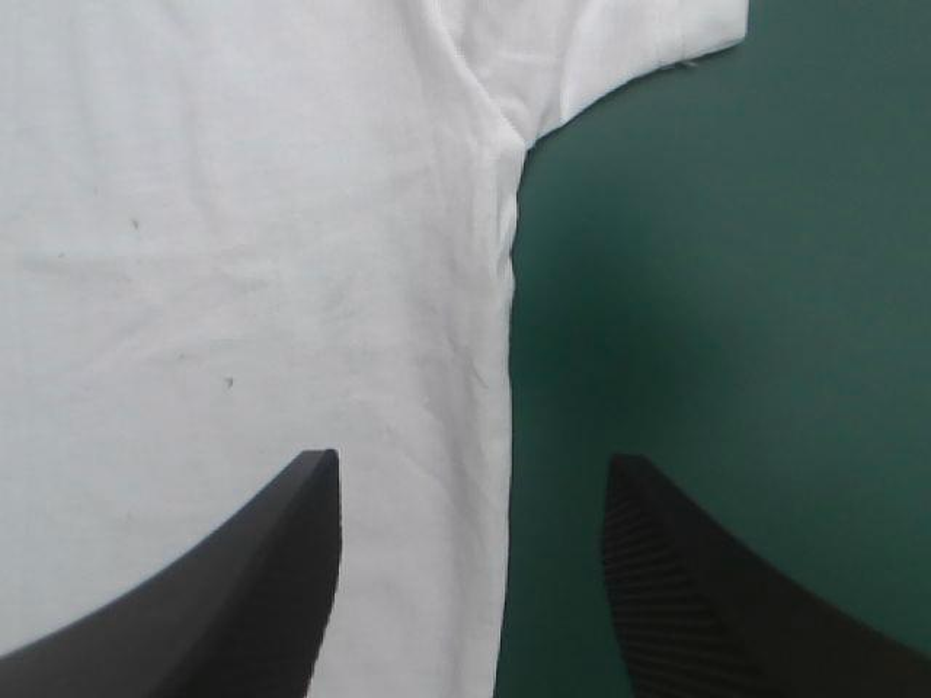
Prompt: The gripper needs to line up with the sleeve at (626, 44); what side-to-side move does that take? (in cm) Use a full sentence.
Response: With respect to the gripper tips, the lateral displacement of the sleeve at (626, 44) is 3.9 centimetres right.

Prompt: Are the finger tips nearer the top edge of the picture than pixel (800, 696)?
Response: Yes.

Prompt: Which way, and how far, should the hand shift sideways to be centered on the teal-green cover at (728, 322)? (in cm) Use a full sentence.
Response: Lining my fingers up with the teal-green cover at (728, 322) takes a sideways move of 6.8 centimetres right.

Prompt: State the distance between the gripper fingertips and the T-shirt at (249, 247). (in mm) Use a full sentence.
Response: Measured from the fingertips, the T-shirt at (249, 247) is 116 millimetres away.

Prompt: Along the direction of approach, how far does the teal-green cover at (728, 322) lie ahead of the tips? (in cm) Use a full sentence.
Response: Along where the gripper points, the separation between its tips and the teal-green cover at (728, 322) is 7.5 centimetres.

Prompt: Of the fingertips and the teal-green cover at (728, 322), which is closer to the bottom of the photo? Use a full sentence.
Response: The fingertips are nearer the bottom of the photo than the teal-green cover at (728, 322).

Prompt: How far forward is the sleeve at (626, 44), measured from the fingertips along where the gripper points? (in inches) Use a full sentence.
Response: Ignoring sideways offset, the sleeve at (626, 44) is ahead of the fingertips along the approach axis by 3.7 inches.

